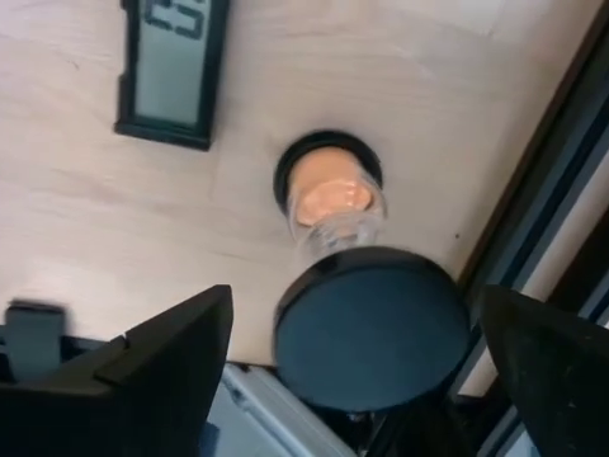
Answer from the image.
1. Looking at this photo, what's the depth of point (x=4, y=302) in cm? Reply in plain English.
Around 21.5 cm.
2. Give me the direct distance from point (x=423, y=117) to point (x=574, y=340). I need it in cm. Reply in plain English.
Roughly 11.9 cm in a straight line.
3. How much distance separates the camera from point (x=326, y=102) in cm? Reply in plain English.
About 16.8 cm from the camera.
